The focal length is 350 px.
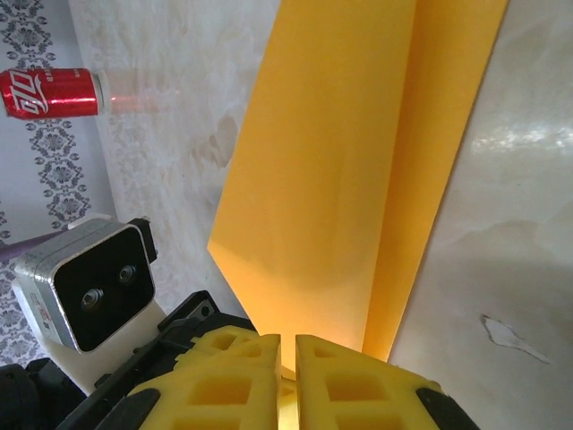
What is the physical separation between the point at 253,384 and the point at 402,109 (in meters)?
0.077

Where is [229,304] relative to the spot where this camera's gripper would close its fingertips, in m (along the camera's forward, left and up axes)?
(0.160, 0.042, -0.026)

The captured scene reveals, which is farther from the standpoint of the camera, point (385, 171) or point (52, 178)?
point (52, 178)

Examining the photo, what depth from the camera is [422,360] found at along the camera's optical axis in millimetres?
114

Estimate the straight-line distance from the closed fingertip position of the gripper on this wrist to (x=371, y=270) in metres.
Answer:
0.038

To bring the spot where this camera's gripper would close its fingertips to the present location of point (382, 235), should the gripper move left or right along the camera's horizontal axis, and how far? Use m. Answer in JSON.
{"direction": "right", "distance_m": 0.029}

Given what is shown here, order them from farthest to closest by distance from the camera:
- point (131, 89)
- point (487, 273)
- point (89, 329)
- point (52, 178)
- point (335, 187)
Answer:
point (52, 178) > point (131, 89) > point (89, 329) > point (335, 187) > point (487, 273)

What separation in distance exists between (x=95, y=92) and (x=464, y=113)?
0.529 meters

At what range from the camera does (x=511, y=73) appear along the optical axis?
0.075m

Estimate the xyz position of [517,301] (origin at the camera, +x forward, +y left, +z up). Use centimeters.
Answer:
(8.5, -5.6, -2.0)

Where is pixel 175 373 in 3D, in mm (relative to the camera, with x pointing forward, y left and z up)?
(70, 22, -31)

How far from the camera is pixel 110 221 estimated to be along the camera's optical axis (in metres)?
0.155

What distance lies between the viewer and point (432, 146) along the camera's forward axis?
0.301 feet

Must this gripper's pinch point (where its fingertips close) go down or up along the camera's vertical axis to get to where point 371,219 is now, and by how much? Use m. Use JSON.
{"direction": "up", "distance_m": 0.035}

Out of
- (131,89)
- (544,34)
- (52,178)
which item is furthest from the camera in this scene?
(52,178)

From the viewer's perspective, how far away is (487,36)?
7.7 cm

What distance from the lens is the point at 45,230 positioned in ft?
2.086

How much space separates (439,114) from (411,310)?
6.1 centimetres

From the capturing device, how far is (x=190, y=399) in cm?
6.3

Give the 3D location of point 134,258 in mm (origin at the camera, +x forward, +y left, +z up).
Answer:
(156, 67, -18)

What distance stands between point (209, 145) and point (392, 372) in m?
0.183

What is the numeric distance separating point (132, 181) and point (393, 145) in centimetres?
42.6

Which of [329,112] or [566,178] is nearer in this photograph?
[566,178]

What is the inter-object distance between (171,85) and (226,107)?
9.2 centimetres

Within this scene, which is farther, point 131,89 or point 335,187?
point 131,89

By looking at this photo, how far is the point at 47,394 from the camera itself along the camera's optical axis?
0.198 m

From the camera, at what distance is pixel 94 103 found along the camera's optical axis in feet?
1.610
